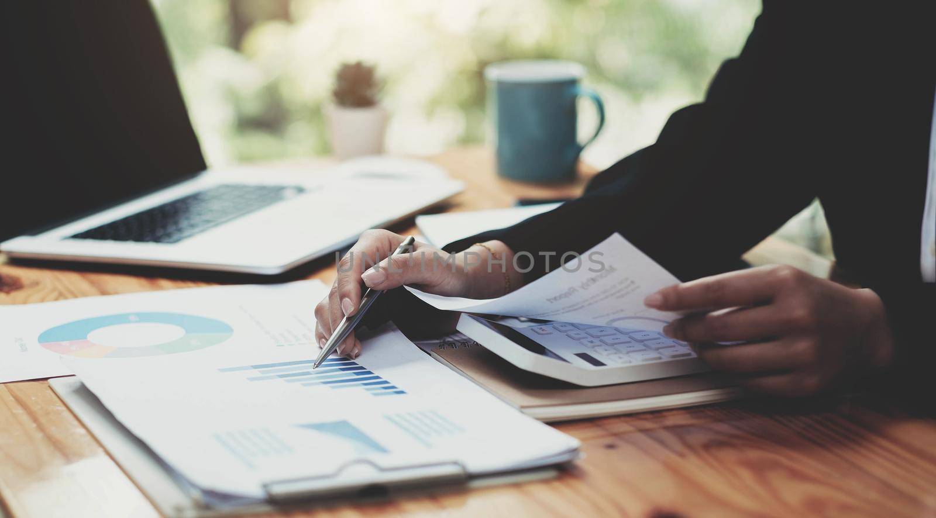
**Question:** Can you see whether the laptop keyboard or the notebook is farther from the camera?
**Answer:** the laptop keyboard

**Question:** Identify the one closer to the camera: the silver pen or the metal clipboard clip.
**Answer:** the metal clipboard clip

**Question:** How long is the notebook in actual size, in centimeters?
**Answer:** 19.3 centimeters

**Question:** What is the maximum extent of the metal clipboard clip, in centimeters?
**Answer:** 10.4 centimeters

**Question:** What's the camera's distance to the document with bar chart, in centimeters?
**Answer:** 72.4 centimeters

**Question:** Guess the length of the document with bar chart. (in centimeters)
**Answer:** 29.2 centimeters

